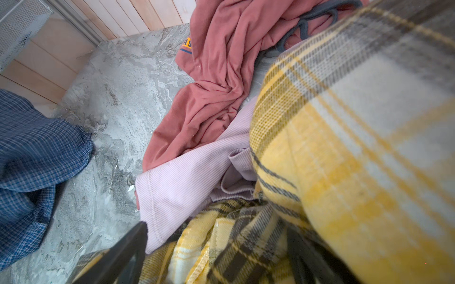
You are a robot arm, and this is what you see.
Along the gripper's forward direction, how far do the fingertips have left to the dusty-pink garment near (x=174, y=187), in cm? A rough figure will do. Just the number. 6
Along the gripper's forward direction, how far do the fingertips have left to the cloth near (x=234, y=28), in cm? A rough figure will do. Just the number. 15
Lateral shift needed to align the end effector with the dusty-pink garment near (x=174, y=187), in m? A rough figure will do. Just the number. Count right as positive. -0.04
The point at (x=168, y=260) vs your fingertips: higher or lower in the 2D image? lower
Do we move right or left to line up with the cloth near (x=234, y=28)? right
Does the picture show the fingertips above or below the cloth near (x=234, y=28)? below
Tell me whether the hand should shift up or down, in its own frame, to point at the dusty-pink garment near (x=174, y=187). down
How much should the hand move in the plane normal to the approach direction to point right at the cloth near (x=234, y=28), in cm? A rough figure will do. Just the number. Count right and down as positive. 2, -11
